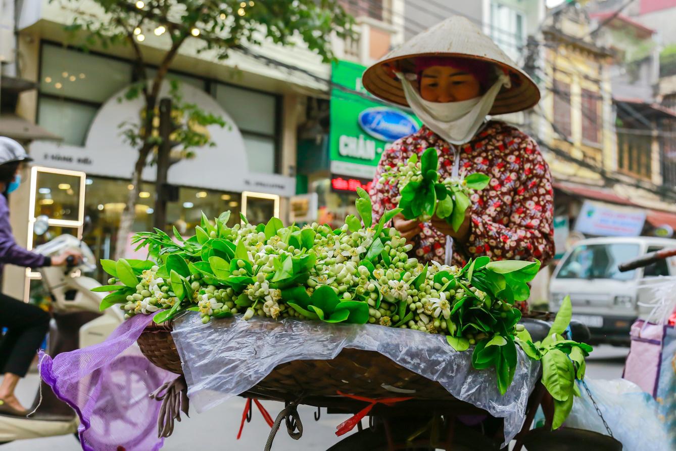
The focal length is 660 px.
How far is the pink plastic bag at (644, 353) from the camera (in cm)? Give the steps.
Endpoints: (652, 323), (642, 390)
Physical size: about 25.7 cm
Size in the image = sqrt((652 - 642)^2 + (390 - 323)^2) = 68 px
Distance from the camera = focal length * physical size / size in the image = 660 * 25.7 / 68 = 249.4 cm
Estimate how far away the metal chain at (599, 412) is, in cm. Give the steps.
Endpoints: (581, 379), (613, 438)
Physical size: about 19.4 cm
Size in the image = sqrt((613 - 581)^2 + (438 - 379)^2) = 67 px
Distance from the camera = focal length * physical size / size in the image = 660 * 19.4 / 67 = 191.1 cm
